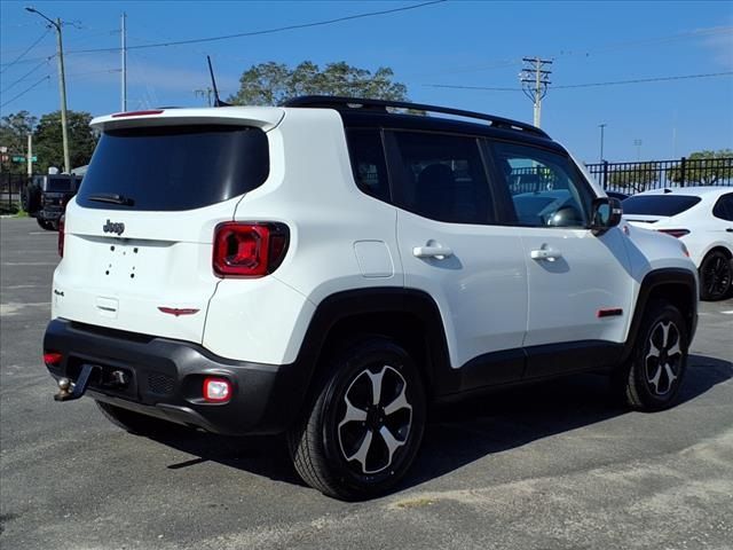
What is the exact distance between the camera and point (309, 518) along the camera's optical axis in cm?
382

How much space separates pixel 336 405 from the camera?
12.6 ft

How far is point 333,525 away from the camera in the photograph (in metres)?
3.75

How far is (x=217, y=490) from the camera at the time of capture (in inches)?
164

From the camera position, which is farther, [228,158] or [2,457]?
[2,457]

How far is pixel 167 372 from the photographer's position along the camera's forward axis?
3.64 m

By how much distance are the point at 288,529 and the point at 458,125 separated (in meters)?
2.45

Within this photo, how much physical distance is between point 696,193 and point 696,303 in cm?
660

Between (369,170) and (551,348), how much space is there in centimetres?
171

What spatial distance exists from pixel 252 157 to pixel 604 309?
271cm

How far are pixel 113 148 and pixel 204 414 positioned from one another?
1604mm

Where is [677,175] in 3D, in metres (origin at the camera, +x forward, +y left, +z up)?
(21.36, -8.18, 2.61)

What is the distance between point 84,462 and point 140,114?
6.59ft

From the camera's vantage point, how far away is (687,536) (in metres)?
3.69

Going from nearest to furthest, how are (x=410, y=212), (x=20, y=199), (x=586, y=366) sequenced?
(x=410, y=212), (x=586, y=366), (x=20, y=199)

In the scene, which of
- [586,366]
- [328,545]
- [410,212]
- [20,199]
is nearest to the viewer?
[328,545]

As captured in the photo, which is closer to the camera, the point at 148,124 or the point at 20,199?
the point at 148,124

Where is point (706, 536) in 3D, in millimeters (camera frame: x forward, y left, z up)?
(3689, -1544, -1190)

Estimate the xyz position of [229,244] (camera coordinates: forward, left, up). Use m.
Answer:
(3.60, 0.61, 0.13)

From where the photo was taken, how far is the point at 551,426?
17.9 ft

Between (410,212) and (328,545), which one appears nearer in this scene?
(328,545)

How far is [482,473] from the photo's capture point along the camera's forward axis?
4465 millimetres

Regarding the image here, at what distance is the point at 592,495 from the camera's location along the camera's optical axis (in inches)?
164
